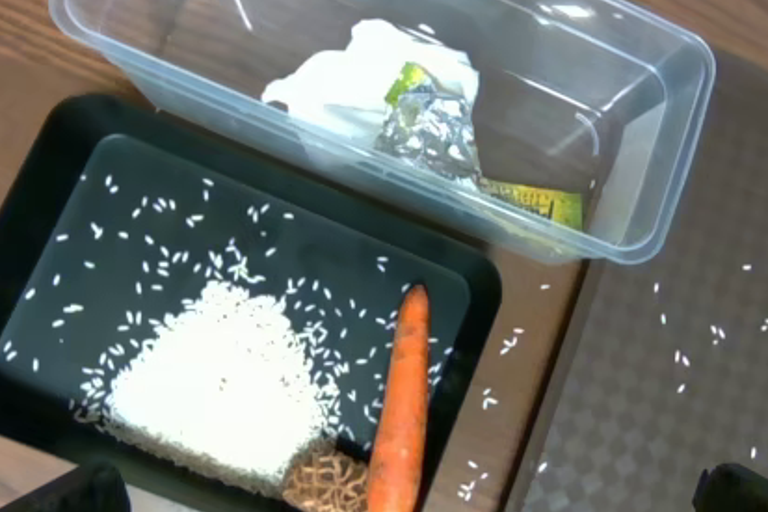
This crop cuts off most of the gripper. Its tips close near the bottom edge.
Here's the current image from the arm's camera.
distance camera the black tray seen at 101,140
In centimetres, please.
Maybe 36.4 centimeters.
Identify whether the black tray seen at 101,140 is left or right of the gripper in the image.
Left, as far as I can tell.
